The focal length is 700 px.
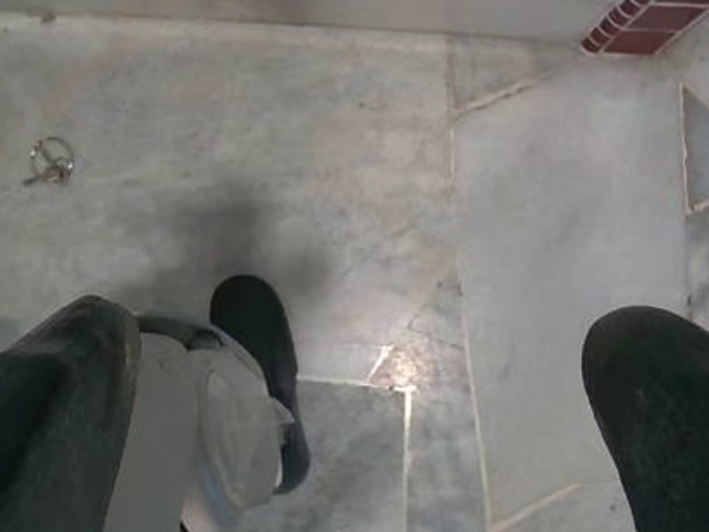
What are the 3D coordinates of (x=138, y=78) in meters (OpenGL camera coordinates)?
(-0.202, 0.174, -0.645)

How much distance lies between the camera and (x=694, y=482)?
0.08 meters

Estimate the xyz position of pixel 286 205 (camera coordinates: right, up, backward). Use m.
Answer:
(-0.064, 0.055, -0.645)

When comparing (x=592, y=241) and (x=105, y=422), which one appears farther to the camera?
(x=592, y=241)

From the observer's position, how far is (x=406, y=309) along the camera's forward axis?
0.65 metres

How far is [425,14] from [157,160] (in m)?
0.27

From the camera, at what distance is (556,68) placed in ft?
2.17

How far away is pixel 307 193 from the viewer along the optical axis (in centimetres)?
64.7

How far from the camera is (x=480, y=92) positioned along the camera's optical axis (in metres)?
0.66

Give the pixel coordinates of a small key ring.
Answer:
[49, 159]

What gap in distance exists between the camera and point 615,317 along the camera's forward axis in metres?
0.10

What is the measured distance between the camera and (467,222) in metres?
0.65

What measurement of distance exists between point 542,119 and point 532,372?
23.2cm

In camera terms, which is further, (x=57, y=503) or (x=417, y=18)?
(x=417, y=18)

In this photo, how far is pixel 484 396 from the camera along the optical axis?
0.64 m

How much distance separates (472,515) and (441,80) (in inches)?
15.73

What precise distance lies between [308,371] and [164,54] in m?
0.32
